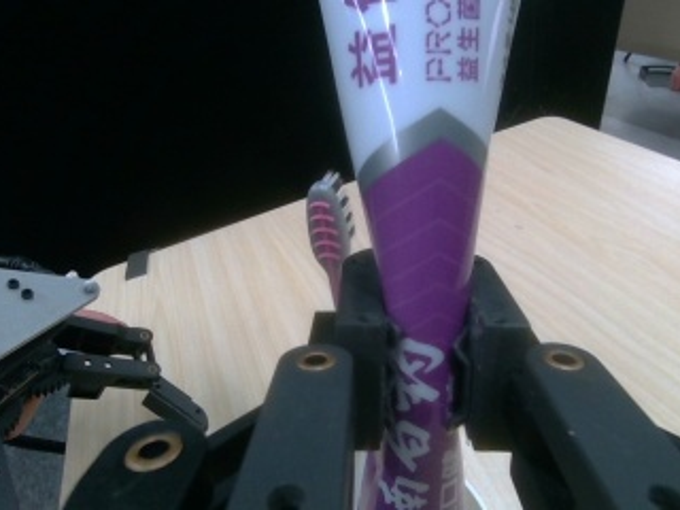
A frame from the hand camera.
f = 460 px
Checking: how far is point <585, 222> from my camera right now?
approx. 0.404 m
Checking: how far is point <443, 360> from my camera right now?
approx. 0.078 m
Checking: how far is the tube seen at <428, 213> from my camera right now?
approx. 0.072 m
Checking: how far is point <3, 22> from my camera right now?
approx. 0.619 m
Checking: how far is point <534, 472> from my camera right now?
approx. 0.066 m
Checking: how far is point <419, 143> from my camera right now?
approx. 0.069 m
